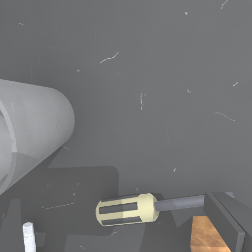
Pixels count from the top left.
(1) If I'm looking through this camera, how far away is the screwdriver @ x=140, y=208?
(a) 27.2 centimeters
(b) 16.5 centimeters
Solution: b
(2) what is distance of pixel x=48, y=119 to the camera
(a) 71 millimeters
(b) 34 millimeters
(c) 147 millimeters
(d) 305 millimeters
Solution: c
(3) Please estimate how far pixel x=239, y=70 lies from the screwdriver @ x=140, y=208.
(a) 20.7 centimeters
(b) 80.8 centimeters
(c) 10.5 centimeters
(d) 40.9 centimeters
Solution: c
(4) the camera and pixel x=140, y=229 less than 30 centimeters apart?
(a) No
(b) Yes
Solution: b
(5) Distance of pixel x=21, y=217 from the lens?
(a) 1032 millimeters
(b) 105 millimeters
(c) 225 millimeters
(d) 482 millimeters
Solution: c
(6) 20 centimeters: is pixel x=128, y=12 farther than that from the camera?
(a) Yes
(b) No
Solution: b
